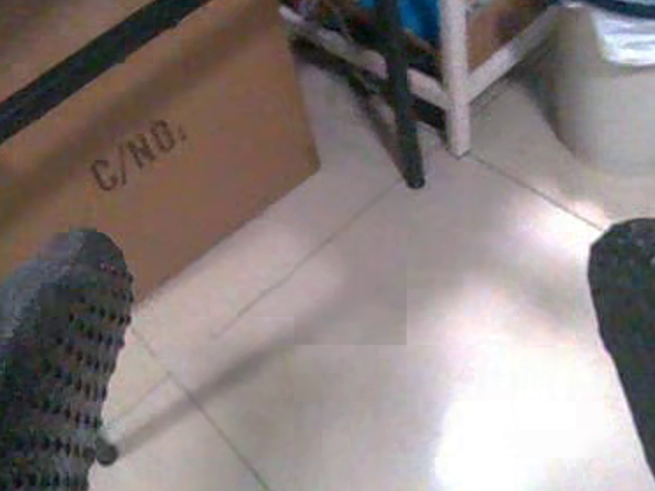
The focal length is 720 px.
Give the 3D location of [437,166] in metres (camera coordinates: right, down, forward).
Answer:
(0.168, -0.122, 1.092)

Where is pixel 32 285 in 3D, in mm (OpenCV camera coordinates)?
(-34, 5, 80)

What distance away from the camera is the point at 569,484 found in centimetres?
81.0

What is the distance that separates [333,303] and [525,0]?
1.804 ft

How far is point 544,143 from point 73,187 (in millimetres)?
682

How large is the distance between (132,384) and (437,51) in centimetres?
63.6

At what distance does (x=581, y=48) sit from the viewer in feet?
2.89

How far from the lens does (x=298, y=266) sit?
3.402 feet

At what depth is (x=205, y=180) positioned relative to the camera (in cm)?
98.9

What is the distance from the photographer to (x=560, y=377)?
0.88 metres

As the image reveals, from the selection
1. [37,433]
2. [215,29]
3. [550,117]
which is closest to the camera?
[37,433]

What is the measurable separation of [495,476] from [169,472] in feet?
1.30

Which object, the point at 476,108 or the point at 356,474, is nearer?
the point at 356,474

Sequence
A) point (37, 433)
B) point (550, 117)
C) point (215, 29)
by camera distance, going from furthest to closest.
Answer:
point (550, 117) > point (215, 29) > point (37, 433)

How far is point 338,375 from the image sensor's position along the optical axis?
36.67 inches

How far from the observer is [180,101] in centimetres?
87.6

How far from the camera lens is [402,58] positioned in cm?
90.7

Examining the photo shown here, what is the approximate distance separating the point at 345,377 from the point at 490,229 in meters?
0.29

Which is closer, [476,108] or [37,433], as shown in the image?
[37,433]

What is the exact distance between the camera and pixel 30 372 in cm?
7.0

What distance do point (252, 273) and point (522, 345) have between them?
0.39 metres

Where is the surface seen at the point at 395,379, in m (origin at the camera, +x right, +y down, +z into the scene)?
(0.085, 0.169, 0.916)
